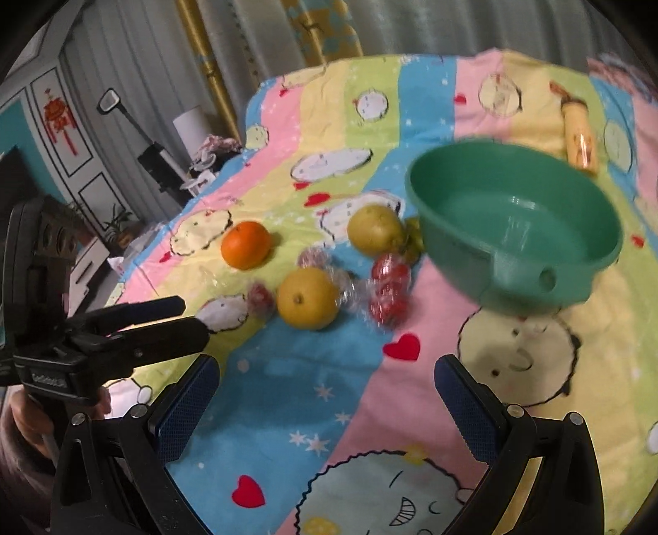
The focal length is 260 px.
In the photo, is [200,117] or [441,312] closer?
[441,312]

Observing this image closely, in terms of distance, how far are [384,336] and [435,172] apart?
0.581 feet

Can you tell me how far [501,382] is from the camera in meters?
0.132

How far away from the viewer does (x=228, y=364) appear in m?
0.201

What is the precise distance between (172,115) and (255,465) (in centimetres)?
165.2

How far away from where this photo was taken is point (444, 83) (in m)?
0.378

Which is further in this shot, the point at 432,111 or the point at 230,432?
the point at 432,111

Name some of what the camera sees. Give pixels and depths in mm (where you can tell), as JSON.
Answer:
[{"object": "yellow citrus fruit", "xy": [308, 298], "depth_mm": 185}, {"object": "yellow-green pear", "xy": [374, 228], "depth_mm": 220}, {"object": "vacuum", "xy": [160, 156], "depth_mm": 1091}, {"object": "small yellow bottle", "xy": [580, 137]}, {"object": "empty green bowl", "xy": [516, 224], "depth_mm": 226}]

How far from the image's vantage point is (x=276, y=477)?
0.126 meters

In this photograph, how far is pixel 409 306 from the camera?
20.6 cm

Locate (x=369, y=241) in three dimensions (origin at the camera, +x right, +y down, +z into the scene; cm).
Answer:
(3.6, -2.3, 22.4)

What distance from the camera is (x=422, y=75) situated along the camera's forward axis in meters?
0.396

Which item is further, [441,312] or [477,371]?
[441,312]

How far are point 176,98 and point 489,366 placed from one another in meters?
1.640

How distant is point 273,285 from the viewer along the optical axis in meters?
0.273

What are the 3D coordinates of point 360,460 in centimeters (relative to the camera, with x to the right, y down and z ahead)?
(2.0, 12.0, 12.6)

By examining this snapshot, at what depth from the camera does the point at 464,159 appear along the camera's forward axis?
242 mm

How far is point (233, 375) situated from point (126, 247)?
2344 mm
